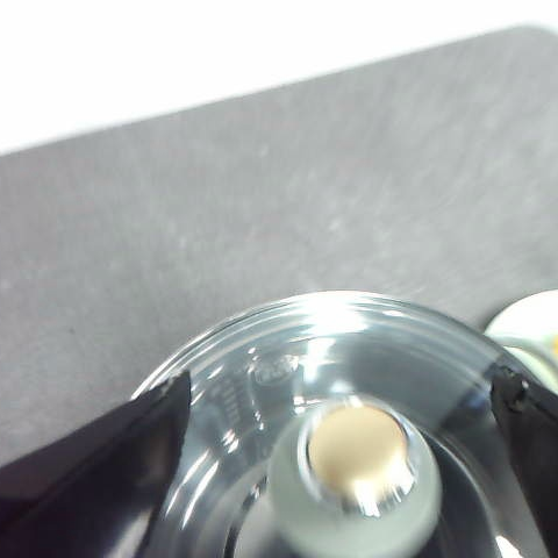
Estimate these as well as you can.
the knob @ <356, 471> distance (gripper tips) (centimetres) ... 7.8
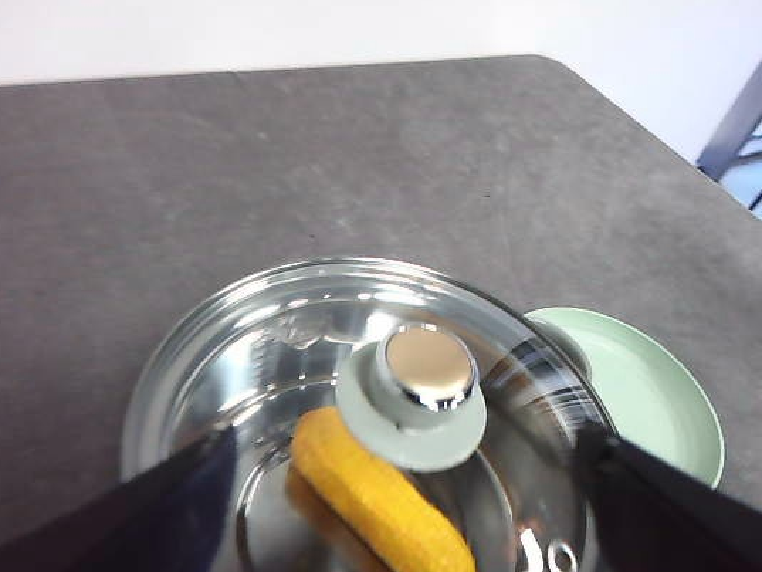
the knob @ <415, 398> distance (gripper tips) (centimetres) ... 12.8
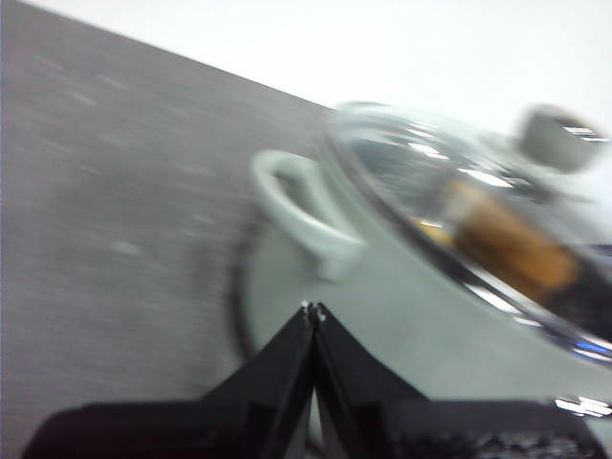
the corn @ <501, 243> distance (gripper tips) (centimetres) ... 17.4
